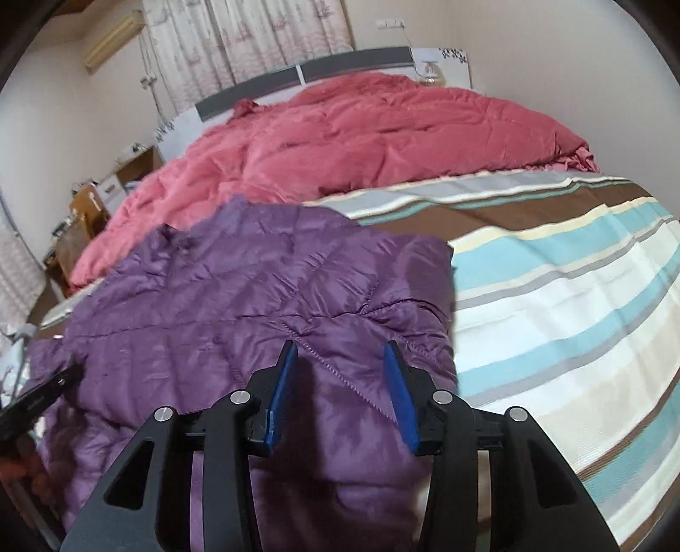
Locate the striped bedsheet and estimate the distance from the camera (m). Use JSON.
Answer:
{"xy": [553, 297], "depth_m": 0.151}

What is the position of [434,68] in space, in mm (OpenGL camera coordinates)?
(774, 1786, -1500)

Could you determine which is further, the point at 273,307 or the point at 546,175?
the point at 546,175

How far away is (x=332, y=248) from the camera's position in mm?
203

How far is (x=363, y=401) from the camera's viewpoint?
103mm

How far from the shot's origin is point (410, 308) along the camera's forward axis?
0.135 meters

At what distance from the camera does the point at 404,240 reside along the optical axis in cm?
17.6

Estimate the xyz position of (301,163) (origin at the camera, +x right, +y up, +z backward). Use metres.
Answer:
(-0.075, 0.237, -0.467)

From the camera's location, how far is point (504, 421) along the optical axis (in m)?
0.061

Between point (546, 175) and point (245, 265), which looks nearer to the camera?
point (245, 265)

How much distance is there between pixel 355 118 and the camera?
602 millimetres

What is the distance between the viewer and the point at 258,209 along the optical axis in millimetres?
270

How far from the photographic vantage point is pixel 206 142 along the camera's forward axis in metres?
1.057

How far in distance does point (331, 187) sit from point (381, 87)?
1.432 m

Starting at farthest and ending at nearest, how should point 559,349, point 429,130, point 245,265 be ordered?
point 429,130 → point 245,265 → point 559,349

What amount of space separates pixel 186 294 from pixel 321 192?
29.2 centimetres

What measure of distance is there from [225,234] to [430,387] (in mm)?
254

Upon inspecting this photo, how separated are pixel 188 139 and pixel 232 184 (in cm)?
193.4
